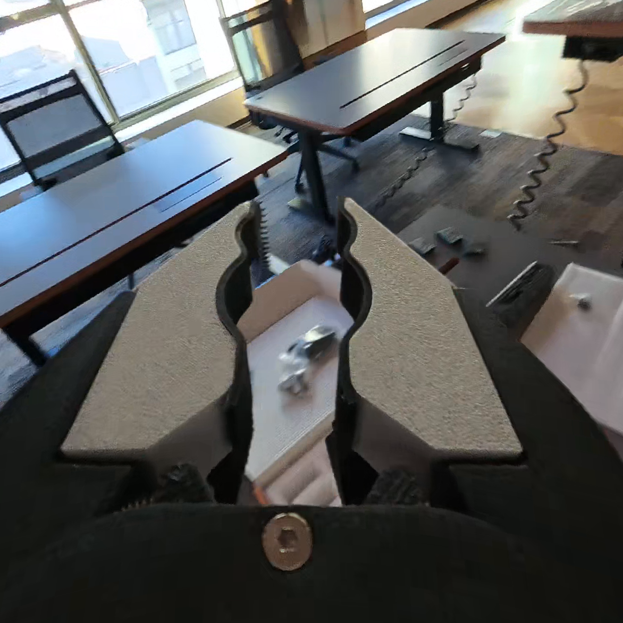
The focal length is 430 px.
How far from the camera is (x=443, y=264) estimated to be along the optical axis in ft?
3.129

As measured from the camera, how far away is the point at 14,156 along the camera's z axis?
2.854 m

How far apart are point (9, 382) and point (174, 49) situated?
2.696 m

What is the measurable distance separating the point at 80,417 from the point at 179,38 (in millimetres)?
3904

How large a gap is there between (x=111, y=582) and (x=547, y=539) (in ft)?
0.171

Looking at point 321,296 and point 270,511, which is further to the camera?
point 321,296

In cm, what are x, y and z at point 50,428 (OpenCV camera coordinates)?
(-4.1, 1.7, 7.0)

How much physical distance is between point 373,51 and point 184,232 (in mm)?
1626

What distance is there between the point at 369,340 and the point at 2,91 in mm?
3576

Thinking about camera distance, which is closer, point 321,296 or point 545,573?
point 545,573

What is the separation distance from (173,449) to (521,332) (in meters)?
0.826

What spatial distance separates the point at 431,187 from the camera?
7.778ft

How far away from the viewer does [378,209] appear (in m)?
2.321

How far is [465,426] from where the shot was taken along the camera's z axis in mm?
71

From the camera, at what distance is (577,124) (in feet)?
8.223

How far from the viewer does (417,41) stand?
7.248 feet

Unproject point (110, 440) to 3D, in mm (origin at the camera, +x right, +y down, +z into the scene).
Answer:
(-31, 19, 68)

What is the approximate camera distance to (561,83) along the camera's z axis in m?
2.921

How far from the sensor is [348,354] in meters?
0.081

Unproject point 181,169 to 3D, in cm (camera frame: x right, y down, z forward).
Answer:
(-51.9, -57.8, 162.1)
